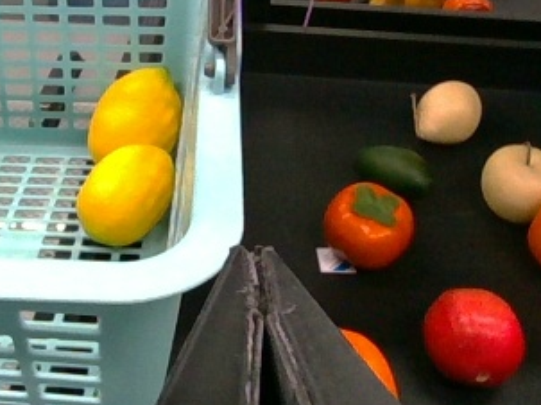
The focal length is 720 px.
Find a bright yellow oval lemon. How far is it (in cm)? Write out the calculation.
Pixel: (124, 194)
Edges: (86, 233), (167, 152)
Size in pixels = sqrt((167 - 86)^2 + (233 - 152)^2) = 115 px
Real size: about 7.8 cm
Distance from the camera = focal length * real size / size in pixels = 720 * 7.8 / 115 = 48.8 cm
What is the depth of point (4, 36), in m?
0.551
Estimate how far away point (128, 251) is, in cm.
48.3
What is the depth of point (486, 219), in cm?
77.1
